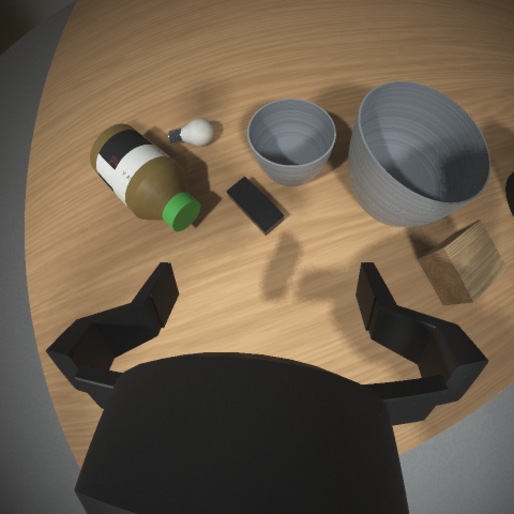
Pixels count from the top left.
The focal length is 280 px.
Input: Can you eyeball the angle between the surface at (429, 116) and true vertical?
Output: 3 deg
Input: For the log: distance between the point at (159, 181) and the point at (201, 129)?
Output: 7.4 cm
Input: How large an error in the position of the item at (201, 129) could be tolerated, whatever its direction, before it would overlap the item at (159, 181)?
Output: 1.6 cm
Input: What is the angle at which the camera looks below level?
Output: 77 deg
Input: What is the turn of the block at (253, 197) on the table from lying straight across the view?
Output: 49 deg
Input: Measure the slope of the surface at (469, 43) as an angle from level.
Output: 0 deg
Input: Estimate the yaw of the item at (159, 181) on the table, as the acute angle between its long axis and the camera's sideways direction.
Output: 41 deg
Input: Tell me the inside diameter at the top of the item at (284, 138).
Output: 6.7 cm
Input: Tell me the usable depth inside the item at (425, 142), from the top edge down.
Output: 7.9 cm
